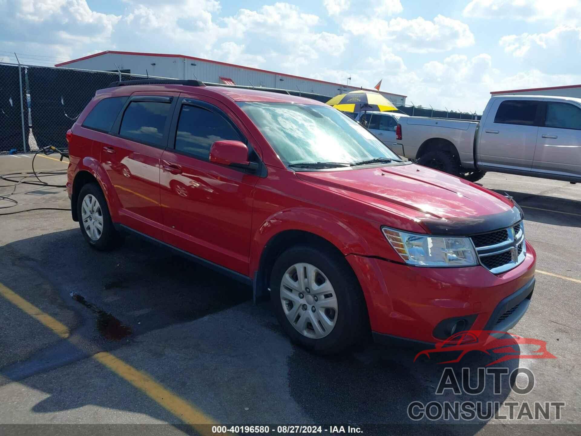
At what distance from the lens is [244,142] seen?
12.4ft

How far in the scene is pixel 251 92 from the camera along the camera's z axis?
4445 mm

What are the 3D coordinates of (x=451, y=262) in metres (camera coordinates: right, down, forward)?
(0.97, 0.27, 2.92)

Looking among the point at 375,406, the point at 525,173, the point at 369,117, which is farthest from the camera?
the point at 369,117

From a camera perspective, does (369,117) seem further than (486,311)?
Yes

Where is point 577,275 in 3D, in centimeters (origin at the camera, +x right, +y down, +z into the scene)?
(327, 65, 550)

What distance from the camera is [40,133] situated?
1343cm

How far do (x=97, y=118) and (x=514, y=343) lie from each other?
4.69 m

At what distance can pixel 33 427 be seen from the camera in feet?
8.45

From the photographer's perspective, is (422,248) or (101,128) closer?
(422,248)

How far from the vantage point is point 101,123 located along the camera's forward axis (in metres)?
5.28

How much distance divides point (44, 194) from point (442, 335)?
7.54 metres

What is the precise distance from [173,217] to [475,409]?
9.25 feet

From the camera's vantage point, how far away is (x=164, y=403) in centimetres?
283

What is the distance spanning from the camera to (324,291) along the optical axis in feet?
10.6

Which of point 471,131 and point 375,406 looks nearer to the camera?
point 375,406

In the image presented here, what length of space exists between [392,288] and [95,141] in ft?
12.3

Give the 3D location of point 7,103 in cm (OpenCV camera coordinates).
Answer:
(-724, -294, 1239)

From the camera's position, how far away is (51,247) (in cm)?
553

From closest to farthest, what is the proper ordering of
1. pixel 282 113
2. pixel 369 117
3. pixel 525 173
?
pixel 282 113
pixel 525 173
pixel 369 117

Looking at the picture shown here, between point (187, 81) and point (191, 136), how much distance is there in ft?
2.20

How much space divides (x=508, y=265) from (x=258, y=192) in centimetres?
180

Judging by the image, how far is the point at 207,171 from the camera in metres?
3.94
